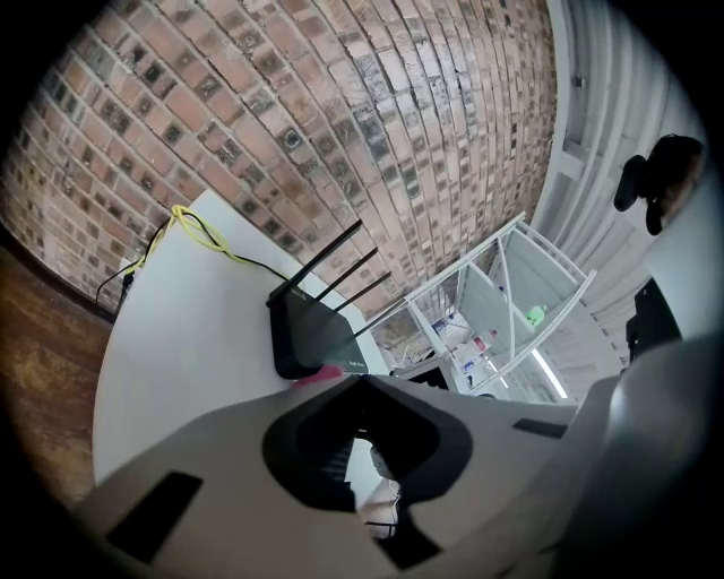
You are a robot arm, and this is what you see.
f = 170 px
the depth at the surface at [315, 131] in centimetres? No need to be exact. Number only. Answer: 31
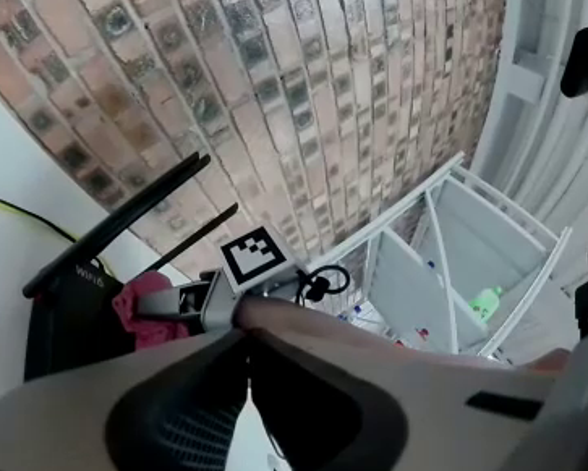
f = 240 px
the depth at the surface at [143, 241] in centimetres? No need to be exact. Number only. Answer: 50
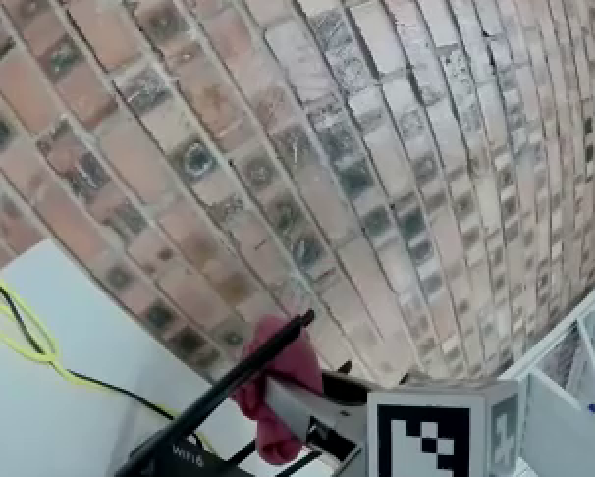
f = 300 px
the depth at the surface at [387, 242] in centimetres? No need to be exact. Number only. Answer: 52
